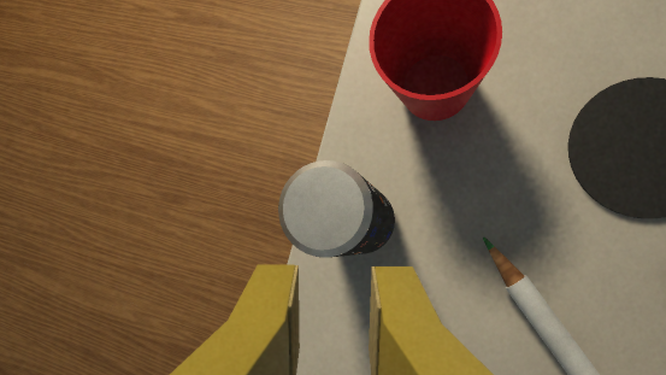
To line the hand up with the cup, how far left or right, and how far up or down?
In the wrist camera view, aligning the jaws with the cup takes a move of 7.5 cm right and 5.6 cm up.

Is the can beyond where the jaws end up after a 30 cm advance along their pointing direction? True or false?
false

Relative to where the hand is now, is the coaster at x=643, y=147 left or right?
In this image, the coaster sits on the gripper's right.

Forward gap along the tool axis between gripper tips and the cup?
The gripper's remaining advance to be level with the cup is 28.7 cm.

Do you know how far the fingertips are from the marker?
Right now, the marker is 27.5 cm from the gripper tips.

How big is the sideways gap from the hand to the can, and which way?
Relative to the jaws, the side-to-side position of the can is 0.1 cm left.

